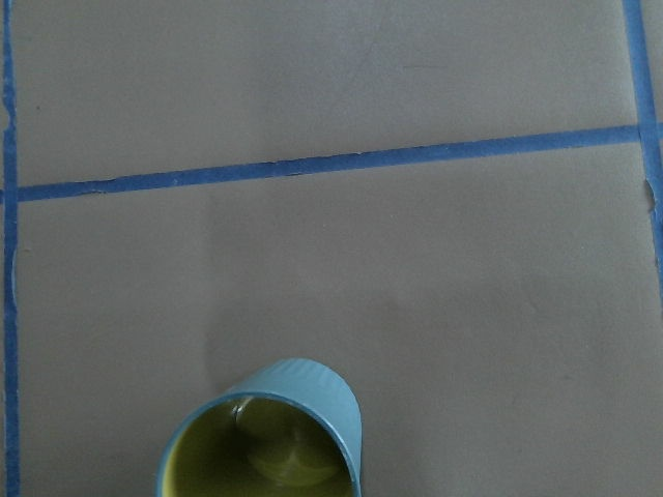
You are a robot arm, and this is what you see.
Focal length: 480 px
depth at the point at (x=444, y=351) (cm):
28
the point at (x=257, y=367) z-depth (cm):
29
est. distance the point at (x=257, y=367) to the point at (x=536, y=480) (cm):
17
